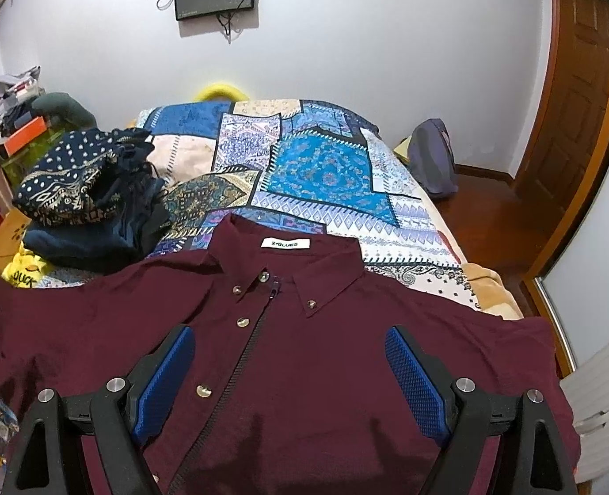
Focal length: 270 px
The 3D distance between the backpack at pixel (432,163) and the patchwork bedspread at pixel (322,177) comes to 107 cm.
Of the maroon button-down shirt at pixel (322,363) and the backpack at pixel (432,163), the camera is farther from the backpack.
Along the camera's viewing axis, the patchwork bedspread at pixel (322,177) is 56 cm out.
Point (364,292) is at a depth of 33 cm.
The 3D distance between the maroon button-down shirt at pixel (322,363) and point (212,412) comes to 11 cm.
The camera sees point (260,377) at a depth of 22 cm.
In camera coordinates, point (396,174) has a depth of 61 cm.
